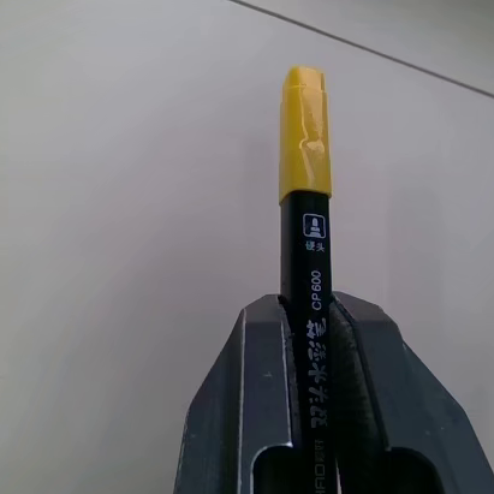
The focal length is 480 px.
### Tell me the width of the yellow cap in the real world. (Unit: metres)
0.010

### How far is the black marker from the yellow cap? (Unit: metres)
0.049

